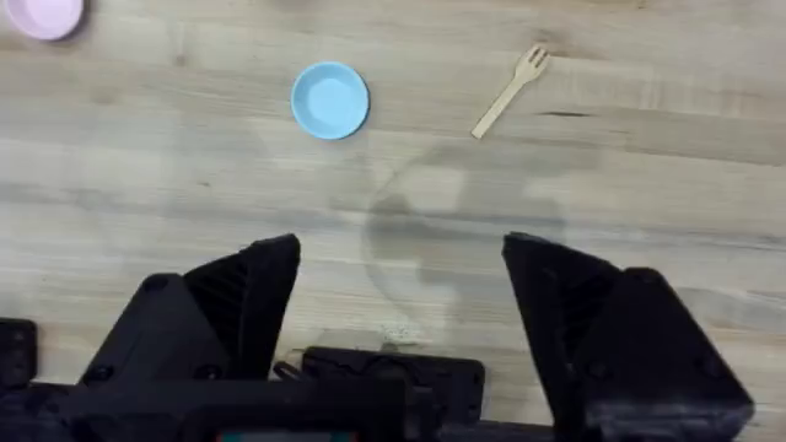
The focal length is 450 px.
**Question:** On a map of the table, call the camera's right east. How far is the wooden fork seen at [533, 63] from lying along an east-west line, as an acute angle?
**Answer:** 48 degrees

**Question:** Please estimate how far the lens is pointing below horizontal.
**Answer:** 83 degrees

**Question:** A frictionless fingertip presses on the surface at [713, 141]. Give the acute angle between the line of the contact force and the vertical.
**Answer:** 0 degrees

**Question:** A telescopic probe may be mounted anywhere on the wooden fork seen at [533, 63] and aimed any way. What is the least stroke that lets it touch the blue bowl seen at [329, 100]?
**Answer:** 0.110 metres

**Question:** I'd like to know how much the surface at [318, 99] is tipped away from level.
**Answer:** 1 degree

